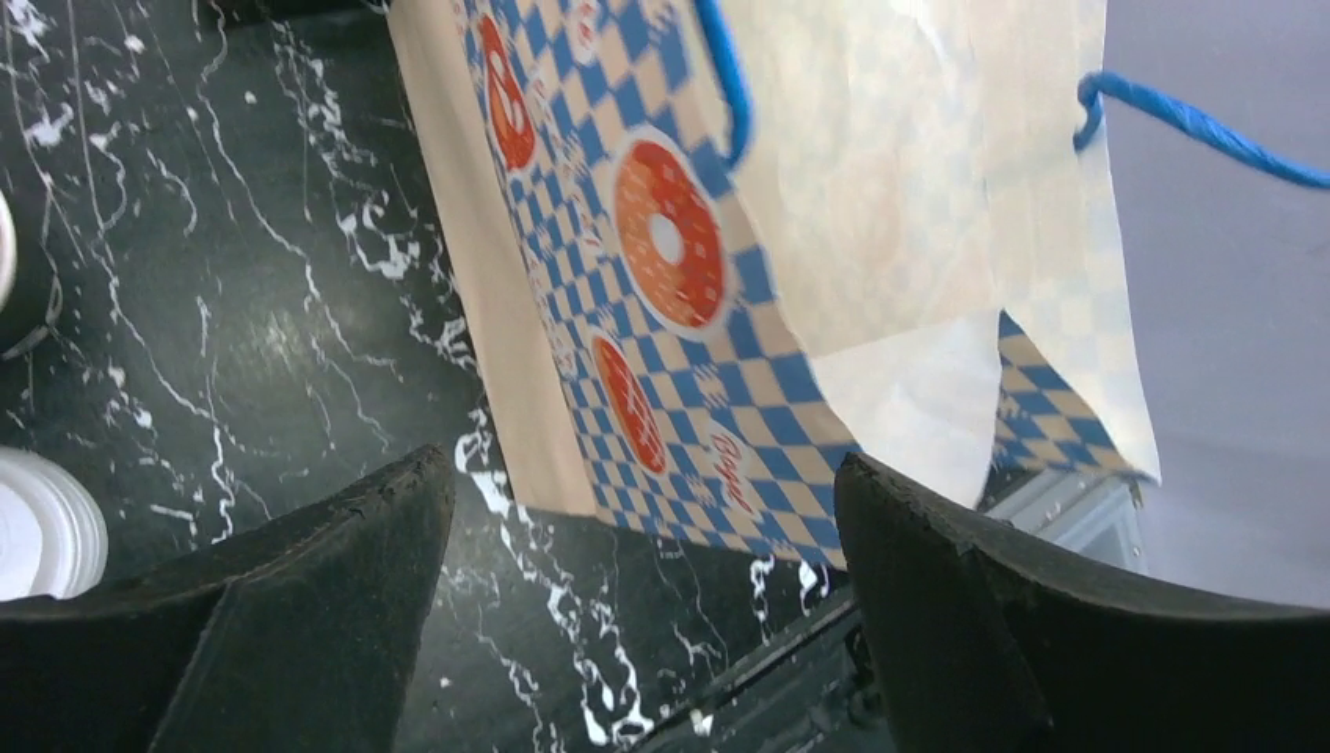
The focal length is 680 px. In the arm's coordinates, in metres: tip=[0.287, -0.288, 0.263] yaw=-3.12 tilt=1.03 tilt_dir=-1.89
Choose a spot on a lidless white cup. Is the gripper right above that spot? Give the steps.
Lidless white cup: pixel (52, 524)
Spot straight below the gripper: (427, 441)
Error right in the image ≈ -0.151 m
Error up in the image ≈ -0.032 m
Image right, in the arm's axes = (cos(yaw), sin(yaw)) = (cos(-3.12), sin(-3.12)) = (-1.000, -0.022)
Image up, in the arm's axes = (-sin(yaw), cos(yaw)) = (0.022, -1.000)
Move = error right * image right + error up * image up = -0.151 * (-1.000, -0.022) + (-0.032) * (0.022, -1.000) = (0.150, 0.035) m
Target = tip + move = (0.287, -0.288) + (0.150, 0.035) = (0.437, -0.253) m
Length of the move = sqrt(0.150^2 + 0.035^2) = 0.154 m
Lined up (within 0.02 m)? 0.154 >= 0.02, so no
